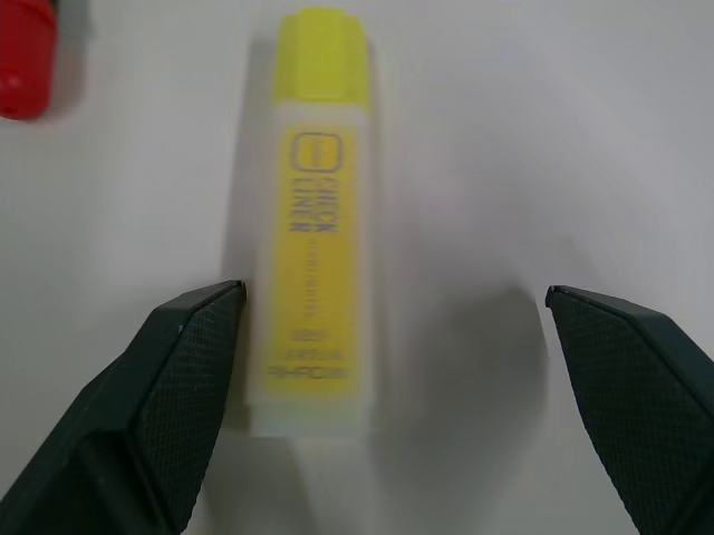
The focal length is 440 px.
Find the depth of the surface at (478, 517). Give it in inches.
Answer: 3.6
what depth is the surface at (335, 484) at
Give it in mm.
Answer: 91
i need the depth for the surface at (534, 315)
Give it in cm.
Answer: 10.6
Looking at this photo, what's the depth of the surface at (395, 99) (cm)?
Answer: 12.5
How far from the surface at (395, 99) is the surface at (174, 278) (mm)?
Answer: 77
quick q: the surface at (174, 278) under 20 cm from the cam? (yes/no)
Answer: Yes.
